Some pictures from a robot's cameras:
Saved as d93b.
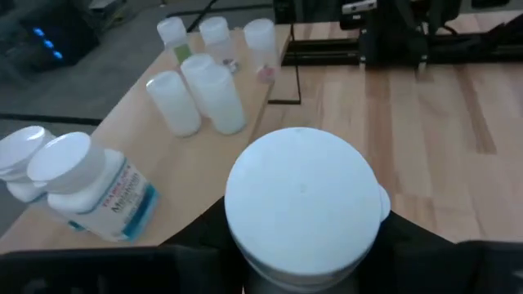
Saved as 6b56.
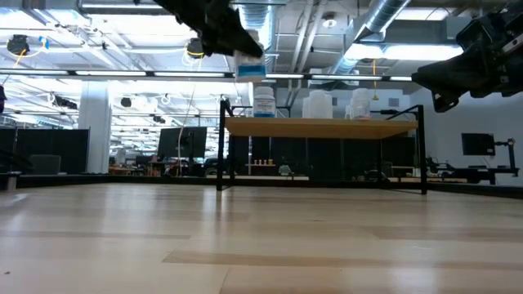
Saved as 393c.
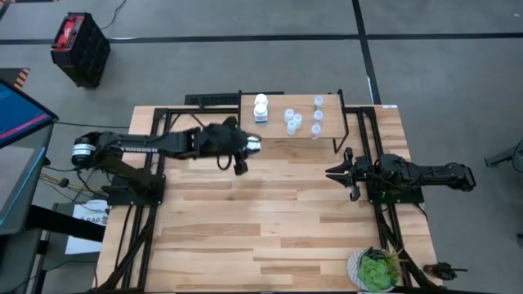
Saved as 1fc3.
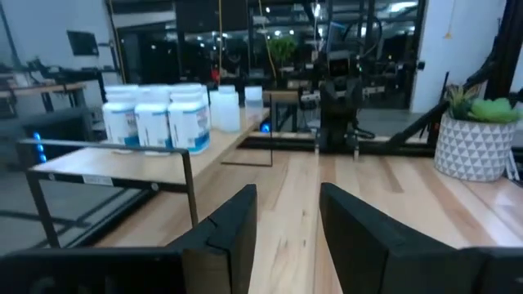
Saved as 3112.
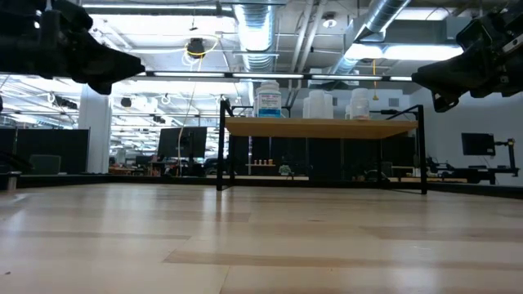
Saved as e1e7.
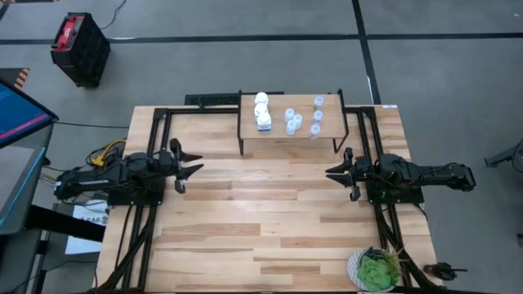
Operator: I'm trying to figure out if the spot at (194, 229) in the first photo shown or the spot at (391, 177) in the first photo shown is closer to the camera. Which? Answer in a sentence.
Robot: The spot at (194, 229) in the first photo shown is nearer.
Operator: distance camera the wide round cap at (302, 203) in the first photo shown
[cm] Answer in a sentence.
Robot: It's about 6.9 cm away.
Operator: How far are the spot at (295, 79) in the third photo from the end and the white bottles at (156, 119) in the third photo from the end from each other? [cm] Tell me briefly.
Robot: Close to 203.8 cm.
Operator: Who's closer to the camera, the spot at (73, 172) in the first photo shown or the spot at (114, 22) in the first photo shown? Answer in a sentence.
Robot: The nearer one is the spot at (73, 172) in the first photo shown.
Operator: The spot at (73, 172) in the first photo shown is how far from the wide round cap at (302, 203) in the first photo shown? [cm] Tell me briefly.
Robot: 15.4 cm
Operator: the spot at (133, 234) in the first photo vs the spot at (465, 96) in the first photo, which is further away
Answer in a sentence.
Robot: It's the spot at (465, 96) in the first photo.
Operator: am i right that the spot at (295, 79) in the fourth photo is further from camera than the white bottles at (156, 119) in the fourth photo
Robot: yes
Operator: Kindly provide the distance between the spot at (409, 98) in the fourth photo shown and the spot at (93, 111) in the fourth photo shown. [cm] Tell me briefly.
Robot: About 487.9 cm apart.
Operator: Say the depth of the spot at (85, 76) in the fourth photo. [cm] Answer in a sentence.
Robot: It's 355.6 cm away.
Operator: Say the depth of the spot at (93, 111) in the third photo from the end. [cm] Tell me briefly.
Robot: Roughly 359.7 cm from the viewpoint.
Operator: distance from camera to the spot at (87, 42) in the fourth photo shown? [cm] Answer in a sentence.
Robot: Its depth is about 368.6 cm.
